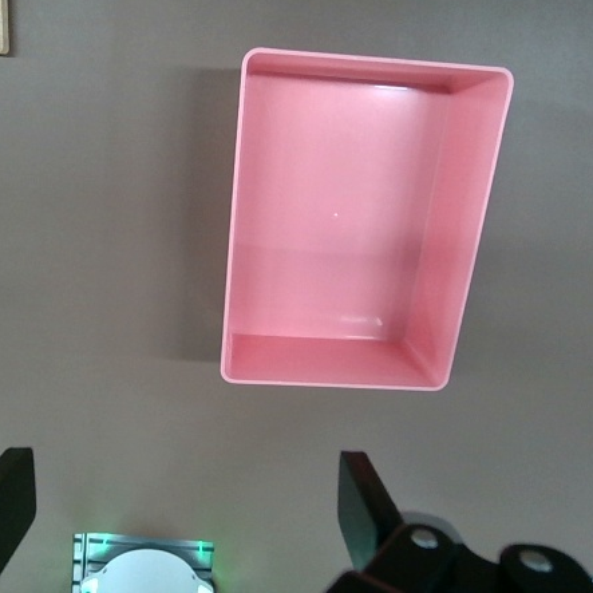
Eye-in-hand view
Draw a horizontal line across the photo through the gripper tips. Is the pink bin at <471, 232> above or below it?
above

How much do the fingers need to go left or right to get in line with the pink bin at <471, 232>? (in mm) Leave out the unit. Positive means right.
251

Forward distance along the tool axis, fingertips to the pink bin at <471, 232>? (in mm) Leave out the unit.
343

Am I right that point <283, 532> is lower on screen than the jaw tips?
yes

